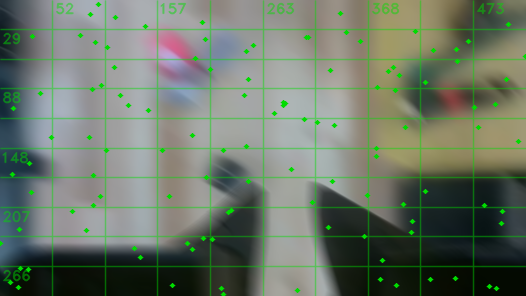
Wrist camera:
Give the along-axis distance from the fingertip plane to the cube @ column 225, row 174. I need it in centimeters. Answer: Close to 14.4cm.
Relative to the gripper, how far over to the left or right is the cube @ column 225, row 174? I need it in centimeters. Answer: My estimate is 4.9cm to the left.
